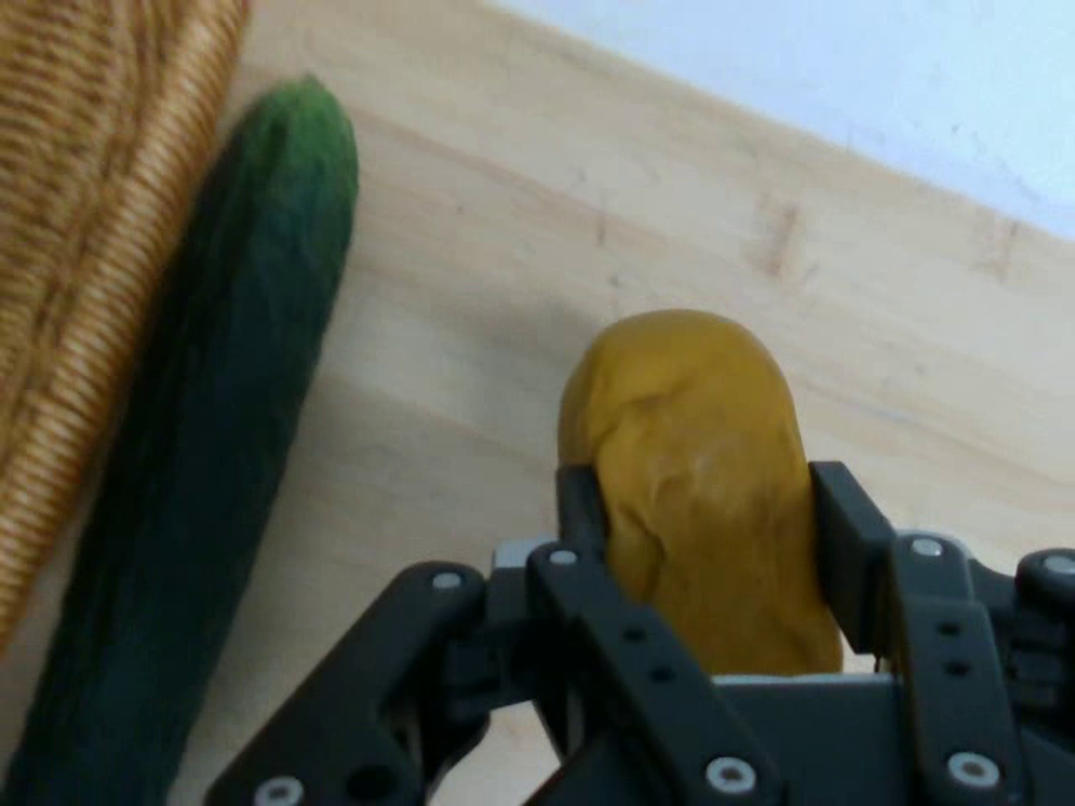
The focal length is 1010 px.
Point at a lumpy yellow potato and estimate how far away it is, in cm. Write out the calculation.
Pixel: (706, 487)
Edges: (609, 516), (810, 479)
Size in pixels = √((810 − 609)² + (516 − 479)²) = 204 px
Actual size ≈ 3.8 cm
Distance = focal length × actual size ÷ size in pixels = 1010 × 3.8 ÷ 204 = 18.8 cm
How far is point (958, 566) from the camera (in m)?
0.14
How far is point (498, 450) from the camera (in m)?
0.27
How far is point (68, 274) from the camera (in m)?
0.26
